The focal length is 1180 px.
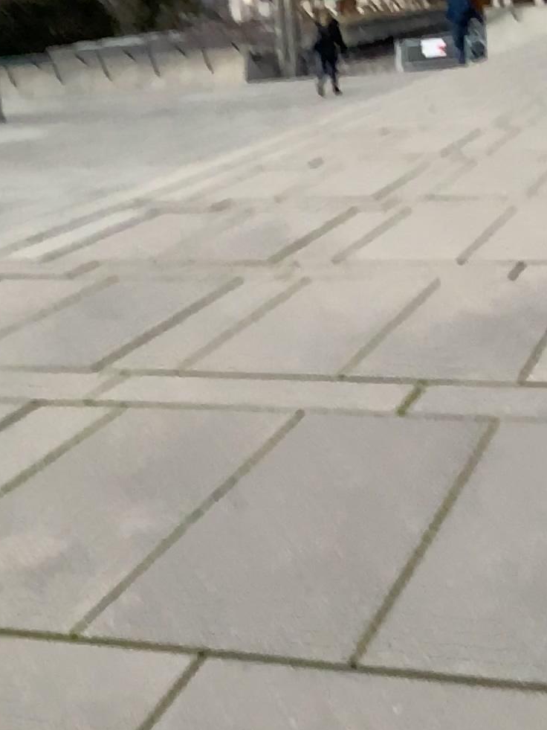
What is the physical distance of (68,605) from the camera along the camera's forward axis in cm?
318

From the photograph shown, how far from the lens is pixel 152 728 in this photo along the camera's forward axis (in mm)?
2569

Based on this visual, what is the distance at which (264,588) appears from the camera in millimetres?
3148

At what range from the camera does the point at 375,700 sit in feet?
8.44

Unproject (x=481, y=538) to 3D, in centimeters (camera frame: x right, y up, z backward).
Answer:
(59, -49, -331)

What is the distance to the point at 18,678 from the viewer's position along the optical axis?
2.85 meters

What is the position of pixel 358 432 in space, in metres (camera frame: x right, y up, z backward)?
(0.31, -0.24, -4.26)

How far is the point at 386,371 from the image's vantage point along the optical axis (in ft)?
16.0

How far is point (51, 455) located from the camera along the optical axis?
4.34 metres

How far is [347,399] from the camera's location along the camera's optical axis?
462 cm

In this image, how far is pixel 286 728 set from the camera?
8.24 feet
